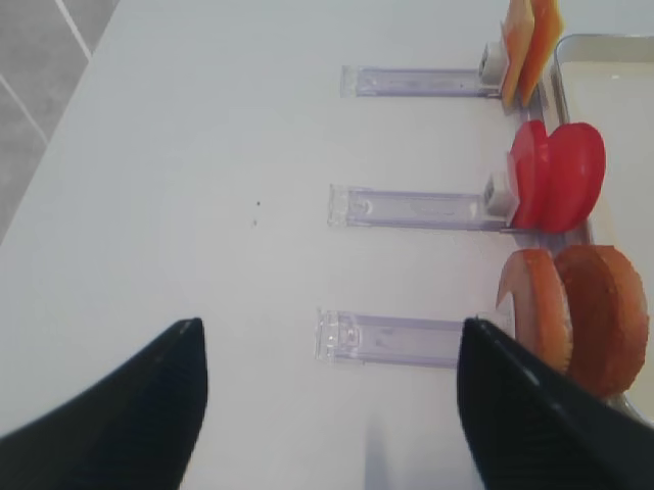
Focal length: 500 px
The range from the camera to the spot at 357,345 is 364 mm.
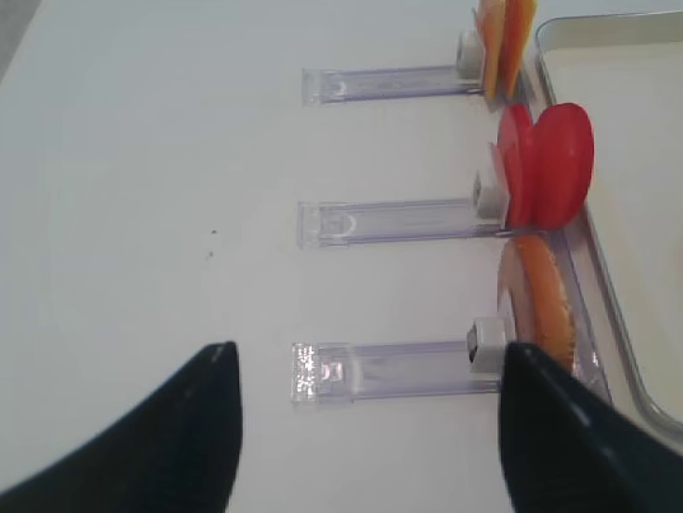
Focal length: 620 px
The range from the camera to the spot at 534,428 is 101 mm.
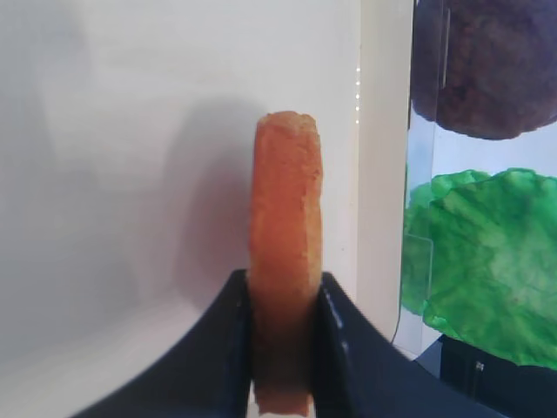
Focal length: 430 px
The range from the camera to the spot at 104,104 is 132 mm.
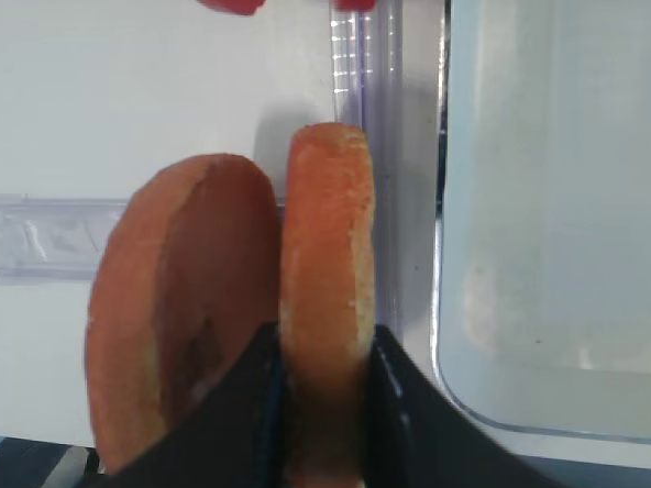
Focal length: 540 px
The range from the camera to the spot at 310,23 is 166 mm.
